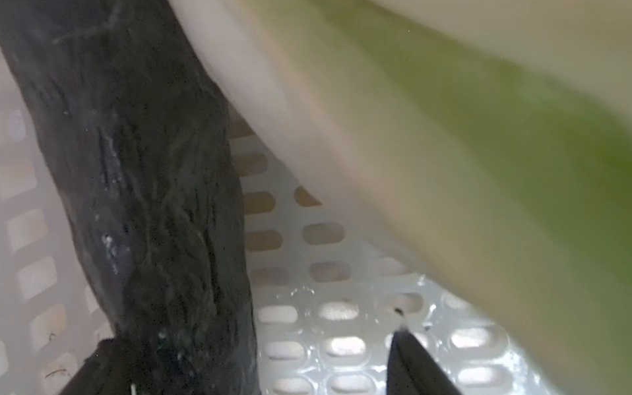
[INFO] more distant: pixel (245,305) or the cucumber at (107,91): Pixel (245,305)
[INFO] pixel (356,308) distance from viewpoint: 122 millimeters
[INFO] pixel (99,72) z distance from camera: 67 millimeters
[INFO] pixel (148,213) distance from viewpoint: 79 millimeters
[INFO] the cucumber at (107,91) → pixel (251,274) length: 66 millimeters
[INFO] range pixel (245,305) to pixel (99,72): 59 millimeters
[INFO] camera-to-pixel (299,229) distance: 117 millimeters
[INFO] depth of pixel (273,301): 123 millimeters
